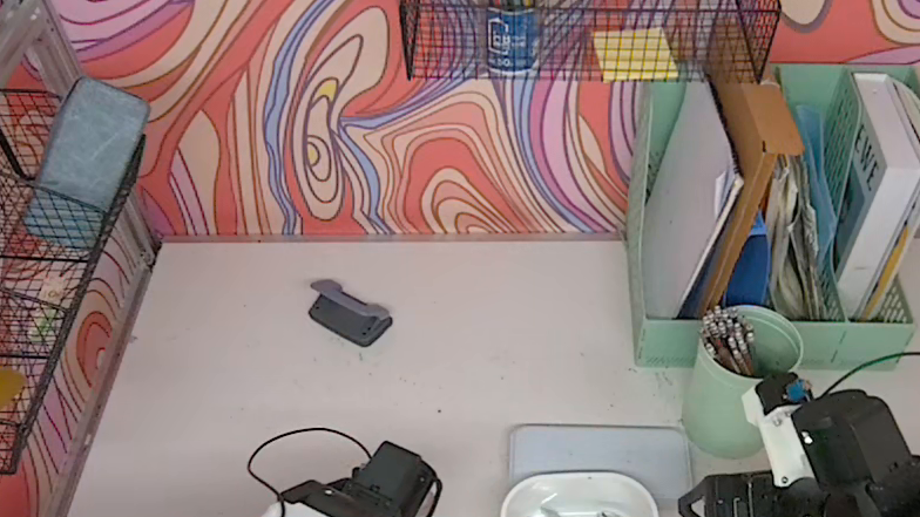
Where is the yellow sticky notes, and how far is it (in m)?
(644, 52), 0.927 m
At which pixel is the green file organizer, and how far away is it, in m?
(812, 195), 0.953 m
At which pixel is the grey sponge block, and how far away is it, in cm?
(99, 130), 82.3 cm
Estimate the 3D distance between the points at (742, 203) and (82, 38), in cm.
78.0
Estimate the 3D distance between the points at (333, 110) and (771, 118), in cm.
55.0
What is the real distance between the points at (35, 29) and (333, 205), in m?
0.41
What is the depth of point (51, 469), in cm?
102.9
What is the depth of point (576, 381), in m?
1.08
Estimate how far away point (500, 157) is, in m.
1.17
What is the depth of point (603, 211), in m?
1.25
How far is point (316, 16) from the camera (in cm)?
100.8
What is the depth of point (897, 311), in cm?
106.6
